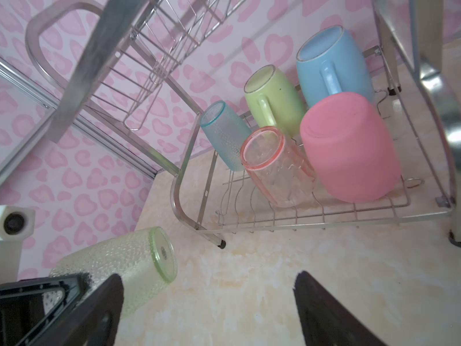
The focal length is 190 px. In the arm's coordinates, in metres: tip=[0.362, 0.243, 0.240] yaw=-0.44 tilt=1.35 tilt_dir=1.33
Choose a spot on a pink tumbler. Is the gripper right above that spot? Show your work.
Pink tumbler: at (347, 142)
Spot straight below the gripper: (343, 340)
Gap right in the picture ≈ 0.096 m
Gap up in the picture ≈ 0.106 m
Picture right, in the arm's axes = (cos(yaw), sin(yaw)) = (cos(-0.44), sin(-0.44)) = (0.905, -0.426)
Picture up, in the arm's axes = (-sin(yaw), cos(yaw)) = (0.426, 0.905)
Move = gap right × picture right + gap up × picture up = 0.096 × (0.905, -0.426) + 0.106 × (0.426, 0.905) = (0.132, 0.055) m
New position = tip + move = (0.362, 0.243) + (0.132, 0.055) = (0.494, 0.298) m
Length of the move = √(0.132² + 0.055²) = 0.143 m
Lined up (within 0.02 m)? 0.143 ≥ 0.02, so no
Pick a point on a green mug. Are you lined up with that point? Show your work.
Green mug: at (274, 102)
Spot straight below the gripper: (343, 340)
Gap right in the picture ≈ 0.061 m, after correcting for the viewing angle (in raw pixels, the point is left of the landing spot)
Gap up in the picture ≈ 0.251 m
Picture right, in the arm's axes = (cos(yaw), sin(yaw)) = (cos(-0.44), sin(-0.44)) = (0.905, -0.426)
Picture up, in the arm's axes = (-sin(yaw), cos(yaw)) = (0.426, 0.905)
Move = gap right × picture right + gap up × picture up = 0.061 × (0.905, -0.426) + 0.251 × (0.426, 0.905) = (0.162, 0.201) m
New position = tip + move = (0.362, 0.243) + (0.162, 0.201) = (0.524, 0.444) m
Length of the move = √(0.162² + 0.201²) = 0.258 m
Lined up (within 0.02 m)? 0.258 ≥ 0.02, so no
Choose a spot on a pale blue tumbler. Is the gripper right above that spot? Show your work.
Pale blue tumbler: at (226, 130)
Spot straight below the gripper: (343, 340)
Gap right in the picture ≈ -0.023 m
Gap up in the picture ≈ 0.256 m
Picture right, in the arm's axes = (cos(yaw), sin(yaw)) = (cos(-0.44), sin(-0.44)) = (0.905, -0.426)
Picture up, in the arm's axes = (-sin(yaw), cos(yaw)) = (0.426, 0.905)
Move = gap right × picture right + gap up × picture up = -0.023 × (0.905, -0.426) + 0.256 × (0.426, 0.905) = (0.088, 0.241) m
New position = tip + move = (0.362, 0.243) + (0.088, 0.241) = (0.450, 0.484) m
Length of the move = √(0.088² + 0.241²) = 0.257 m
Lined up (within 0.02 m)? 0.257 ≥ 0.02, so no
